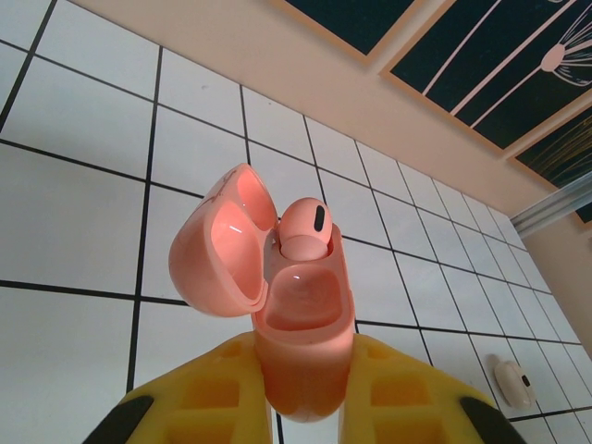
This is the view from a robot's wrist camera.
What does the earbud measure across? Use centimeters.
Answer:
1.5 cm or so.
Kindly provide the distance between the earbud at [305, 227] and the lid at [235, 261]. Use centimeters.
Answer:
Estimated: 2.6 cm.
